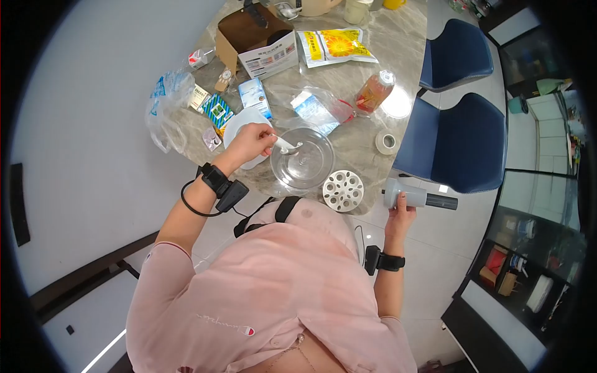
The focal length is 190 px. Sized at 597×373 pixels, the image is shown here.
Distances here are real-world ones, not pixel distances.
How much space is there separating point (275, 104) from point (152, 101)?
40.4cm

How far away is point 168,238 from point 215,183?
0.143 metres

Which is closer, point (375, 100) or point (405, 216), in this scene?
point (405, 216)

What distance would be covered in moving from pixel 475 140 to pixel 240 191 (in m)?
1.199

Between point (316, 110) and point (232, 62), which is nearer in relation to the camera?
point (232, 62)

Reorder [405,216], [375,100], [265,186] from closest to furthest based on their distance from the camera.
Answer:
[405,216], [375,100], [265,186]

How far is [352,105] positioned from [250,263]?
51.6cm

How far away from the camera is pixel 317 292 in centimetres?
22.7

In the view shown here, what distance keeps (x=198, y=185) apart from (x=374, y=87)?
44.5 cm

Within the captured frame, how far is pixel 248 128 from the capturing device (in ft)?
1.131

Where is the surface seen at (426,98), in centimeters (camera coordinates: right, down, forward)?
(105.4, -78.1, 120.7)

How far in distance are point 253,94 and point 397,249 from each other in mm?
566

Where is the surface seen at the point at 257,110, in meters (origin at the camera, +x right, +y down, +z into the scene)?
(-0.124, -0.233, 0.506)

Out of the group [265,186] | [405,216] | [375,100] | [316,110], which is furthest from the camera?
[265,186]

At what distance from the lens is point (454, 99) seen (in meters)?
1.046

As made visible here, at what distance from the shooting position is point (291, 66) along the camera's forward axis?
515 millimetres

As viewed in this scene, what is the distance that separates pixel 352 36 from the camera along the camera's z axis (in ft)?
1.461

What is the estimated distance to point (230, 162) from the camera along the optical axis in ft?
1.098

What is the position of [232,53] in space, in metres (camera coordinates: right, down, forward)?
(-0.176, -0.352, 0.372)

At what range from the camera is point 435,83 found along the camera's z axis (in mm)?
740

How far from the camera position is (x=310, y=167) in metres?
0.564

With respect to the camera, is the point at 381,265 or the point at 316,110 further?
the point at 316,110

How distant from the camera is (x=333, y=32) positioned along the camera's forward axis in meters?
0.459
